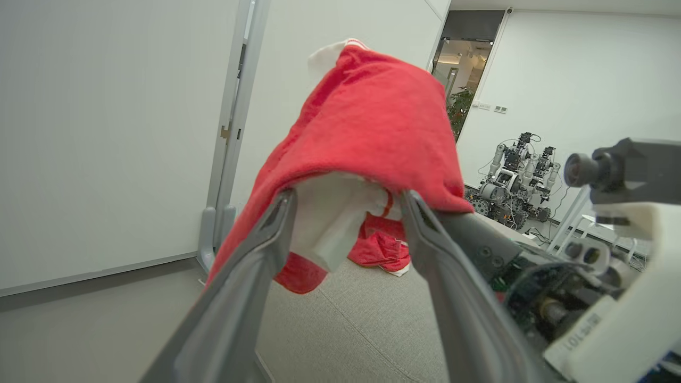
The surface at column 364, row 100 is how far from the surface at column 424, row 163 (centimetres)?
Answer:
4.0
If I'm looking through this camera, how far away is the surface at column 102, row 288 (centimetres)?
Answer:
67.7
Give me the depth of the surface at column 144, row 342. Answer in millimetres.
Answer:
584
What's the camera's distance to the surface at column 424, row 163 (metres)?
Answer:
0.108
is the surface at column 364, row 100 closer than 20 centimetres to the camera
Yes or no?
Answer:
Yes.
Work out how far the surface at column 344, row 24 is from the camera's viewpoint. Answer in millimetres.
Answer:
926
